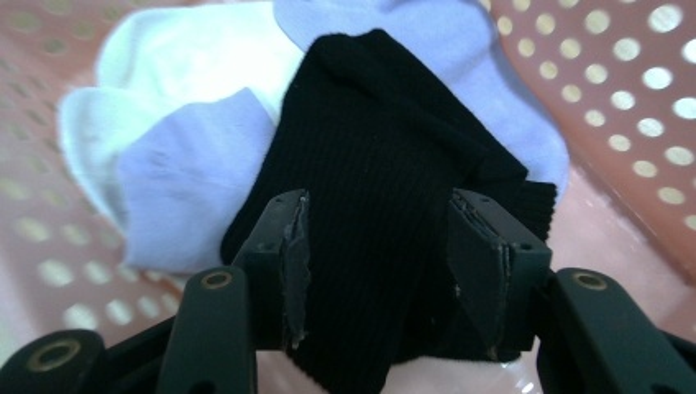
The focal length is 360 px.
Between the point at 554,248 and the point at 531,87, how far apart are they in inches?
3.12

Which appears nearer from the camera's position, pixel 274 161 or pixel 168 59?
pixel 274 161

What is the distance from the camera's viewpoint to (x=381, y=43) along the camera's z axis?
170 mm

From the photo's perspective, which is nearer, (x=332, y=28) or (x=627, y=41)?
(x=627, y=41)

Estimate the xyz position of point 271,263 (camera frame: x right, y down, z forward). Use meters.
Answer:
(-0.015, 0.013, 0.071)

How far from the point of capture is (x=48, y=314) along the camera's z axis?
8.6 cm

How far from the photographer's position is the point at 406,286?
136 millimetres

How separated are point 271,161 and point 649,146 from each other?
15.8 cm

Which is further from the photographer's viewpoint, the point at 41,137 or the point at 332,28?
the point at 332,28

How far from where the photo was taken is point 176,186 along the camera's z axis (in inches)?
5.82

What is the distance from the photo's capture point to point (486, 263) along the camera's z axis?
77 mm

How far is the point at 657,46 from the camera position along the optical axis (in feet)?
0.408

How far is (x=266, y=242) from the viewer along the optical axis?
0.244 feet

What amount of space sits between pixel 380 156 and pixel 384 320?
0.211ft

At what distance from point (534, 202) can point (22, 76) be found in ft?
0.733

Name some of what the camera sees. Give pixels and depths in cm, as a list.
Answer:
- folded black ribbed sock (386, 204): 14.2 cm
- pale lilac socks (187, 176): 15.3 cm

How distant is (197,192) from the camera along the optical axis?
0.149 m

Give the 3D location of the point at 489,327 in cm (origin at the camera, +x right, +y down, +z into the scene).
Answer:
(3.0, 2.8, 7.6)
